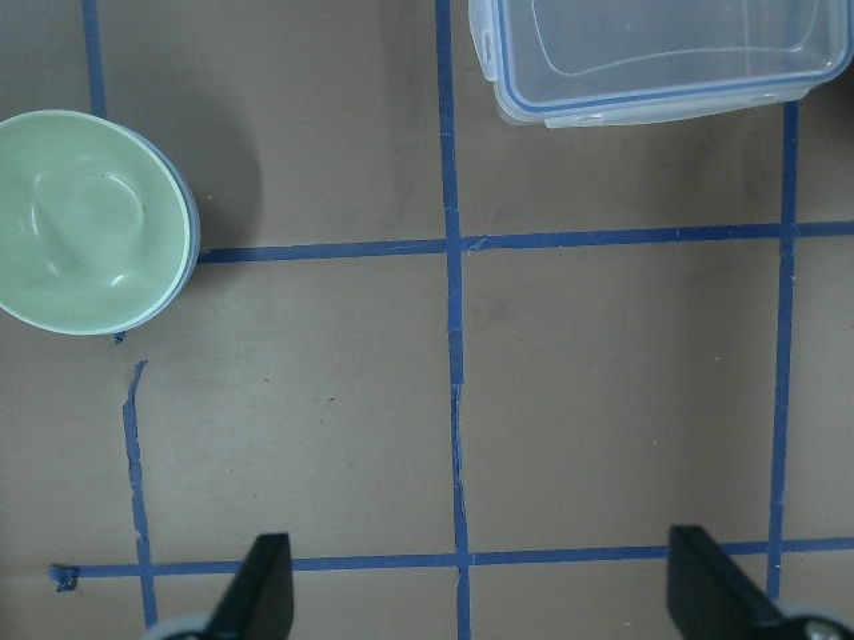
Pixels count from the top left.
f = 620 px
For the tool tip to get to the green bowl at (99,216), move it 244 mm to the left, 99 mm up and 285 mm forward.
